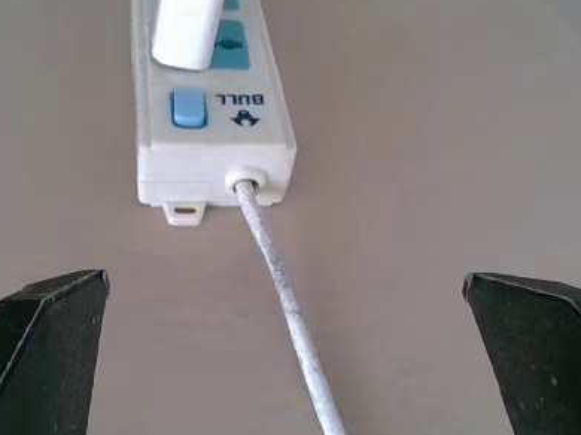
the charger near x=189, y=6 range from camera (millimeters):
213
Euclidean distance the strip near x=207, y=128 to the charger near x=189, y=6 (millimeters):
45
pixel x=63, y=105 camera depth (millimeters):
268
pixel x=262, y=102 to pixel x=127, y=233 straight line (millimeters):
76
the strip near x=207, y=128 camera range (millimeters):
214
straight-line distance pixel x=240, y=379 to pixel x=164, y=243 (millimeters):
65
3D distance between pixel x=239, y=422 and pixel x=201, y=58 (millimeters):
136
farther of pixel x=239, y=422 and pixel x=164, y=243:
pixel x=164, y=243
